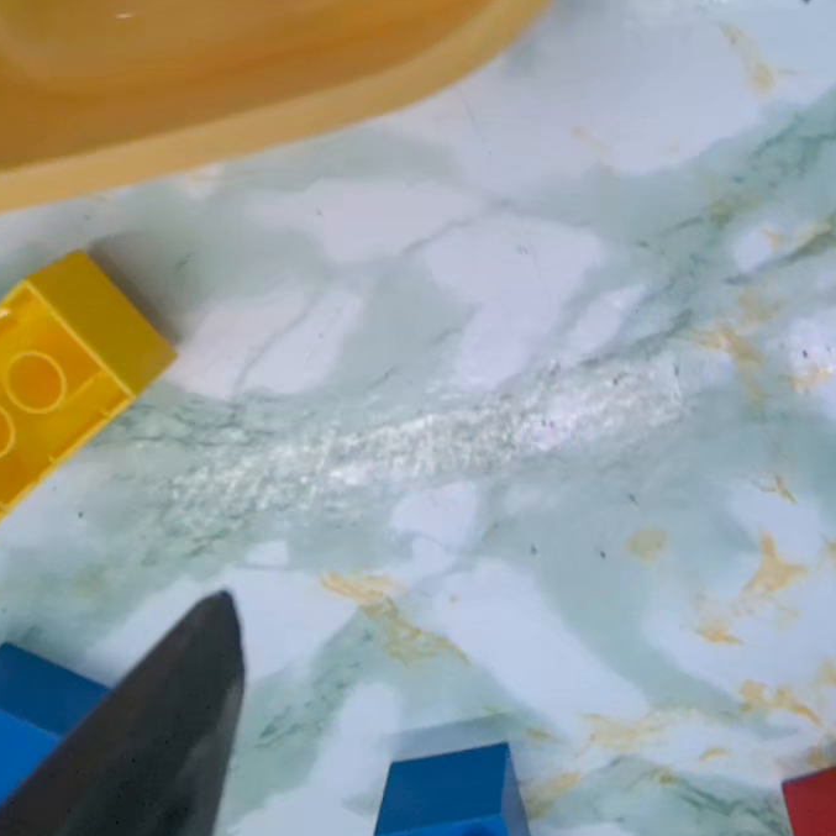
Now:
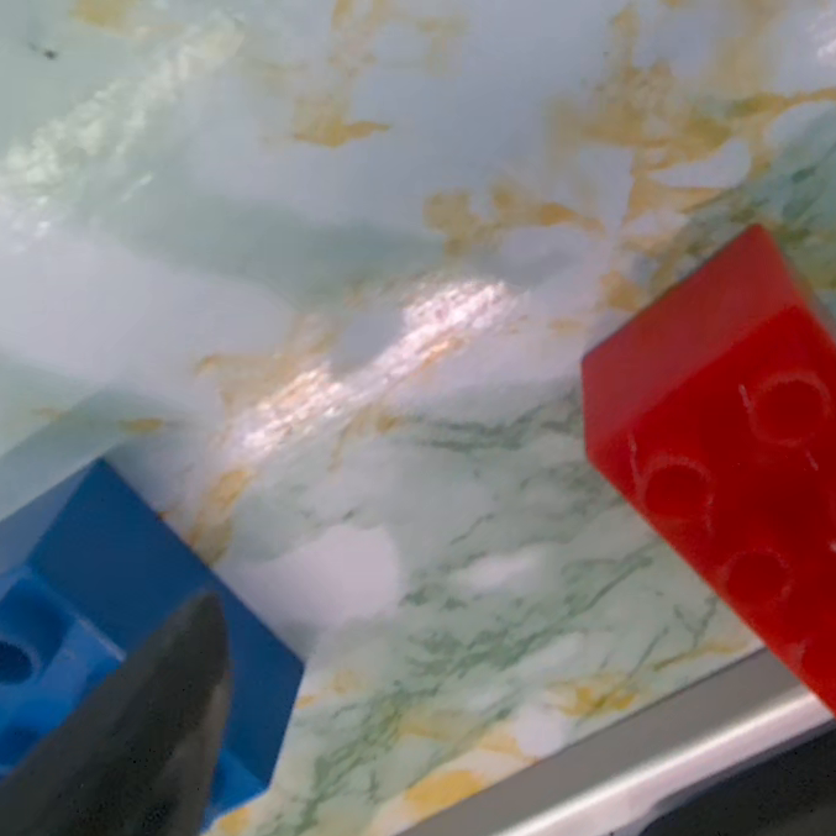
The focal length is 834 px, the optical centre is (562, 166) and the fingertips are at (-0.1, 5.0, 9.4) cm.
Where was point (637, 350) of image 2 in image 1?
[821, 797]
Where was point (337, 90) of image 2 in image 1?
[727, 619]
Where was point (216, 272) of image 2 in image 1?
[621, 675]
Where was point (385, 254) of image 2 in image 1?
[710, 698]
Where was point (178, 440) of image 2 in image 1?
[552, 748]
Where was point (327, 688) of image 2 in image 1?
out of view
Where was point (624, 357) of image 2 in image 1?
[812, 797]
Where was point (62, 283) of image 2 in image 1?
[541, 652]
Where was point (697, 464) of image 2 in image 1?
out of view
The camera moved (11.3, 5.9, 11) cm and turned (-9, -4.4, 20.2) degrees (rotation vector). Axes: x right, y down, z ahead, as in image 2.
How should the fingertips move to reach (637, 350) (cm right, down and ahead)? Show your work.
Same point in image 1: (821, 797)
Lens distortion: small
With the camera's turn undone = (821, 797) rotated by (9, 4.4, -20.2) degrees = (1037, 504)
Parallax in x = 1037 - 637 = 400 px
Pixels from centre = 1037 - 562 = 475 px
Depth = (focal length * move right - pixels from centre * move ahead) / parallax = (834 * 11.3 - 475 * 11) / 400 = (9424.2 - 5225) / 400 = 4199.2 / 400 = 10.5 cm
Right of the camera = (x - centre x) * depth / focal length = (637 - 562) * 10.5 / 834 = 0.9 cm
Down from the camera = (y - centre y) * depth / focal length = (350 - 166) * 10.5 / 834 = 2.3 cm
Offset = (right, down, depth) - fingertips = (0.9, 2.3, 10.5) - (-0.1, 5.0, 9.4) = (1.0, -2.7, 1.1) cm
Would closing now pinch that exact spot? no
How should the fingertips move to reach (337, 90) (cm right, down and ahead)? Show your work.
Same point in image 1: (727, 619)
Lens distortion: small
With the camera's turn undone = (727, 619) rotated by (9, 4.4, -20.2) degrees = (901, 382)
Parallax in x = 901 - 337 = 564 px
Pixels from centre = 901 - 562 = 339 px
Depth = (focal length * move right - pixels from centre * move ahead) / parallax = (834 * 11.3 - 339 * 11) / 564 = (9424.2 - 3729) / 564 = 5695.2 / 564 = 10.1 cm
Right of the camera = (x - centre x) * depth / focal length = (337 - 562) * 10.1 / 834 = -2.7 cm
Down from the camera = (y - centre y) * depth / focal length = (90 - 166) * 10.1 / 834 = -0.9 cm
Offset = (right, down, depth) - fingertips = (-2.7, -0.9, 10.1) - (-0.1, 5.0, 9.4) = (-2.6, -5.9, 0.7) cm
Would closing now pinch that exact spot? no
